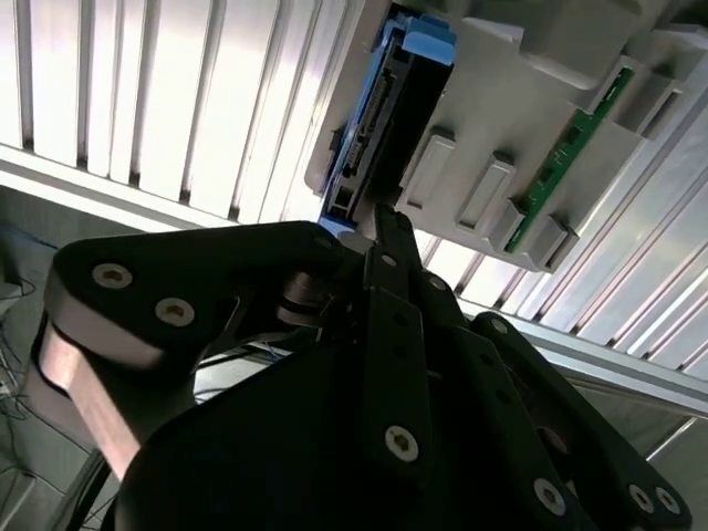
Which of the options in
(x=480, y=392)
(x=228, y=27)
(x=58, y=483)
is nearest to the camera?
(x=480, y=392)

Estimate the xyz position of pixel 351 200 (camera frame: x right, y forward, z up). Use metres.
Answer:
(-0.001, 0.172, 0.024)

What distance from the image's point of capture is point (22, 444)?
1869 millimetres

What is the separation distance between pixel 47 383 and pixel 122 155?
0.955 ft

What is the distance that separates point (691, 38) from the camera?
0.248m

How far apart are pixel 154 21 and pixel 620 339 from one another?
452 mm

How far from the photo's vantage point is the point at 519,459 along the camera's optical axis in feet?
0.234

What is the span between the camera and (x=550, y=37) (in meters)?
0.147

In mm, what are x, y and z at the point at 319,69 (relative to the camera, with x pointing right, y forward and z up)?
(-23, 290, 129)

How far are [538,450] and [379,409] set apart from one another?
3.0cm

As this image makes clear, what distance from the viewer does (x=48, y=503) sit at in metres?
2.088

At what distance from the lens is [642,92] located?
277mm

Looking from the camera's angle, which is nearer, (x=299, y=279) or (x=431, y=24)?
(x=299, y=279)

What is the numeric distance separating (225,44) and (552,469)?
0.301m

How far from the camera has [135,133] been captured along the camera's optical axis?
320 mm

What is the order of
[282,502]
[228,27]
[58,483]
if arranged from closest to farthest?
[282,502]
[228,27]
[58,483]

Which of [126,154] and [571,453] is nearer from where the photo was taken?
[571,453]

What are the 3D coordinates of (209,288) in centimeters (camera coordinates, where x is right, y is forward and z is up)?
(-2.7, 8.3, -0.5)

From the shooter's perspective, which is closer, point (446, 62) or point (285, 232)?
point (285, 232)

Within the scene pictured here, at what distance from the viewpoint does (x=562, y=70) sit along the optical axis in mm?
152

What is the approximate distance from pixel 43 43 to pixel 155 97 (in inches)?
2.97

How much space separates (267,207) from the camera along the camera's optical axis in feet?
1.138

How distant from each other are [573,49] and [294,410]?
0.150 meters
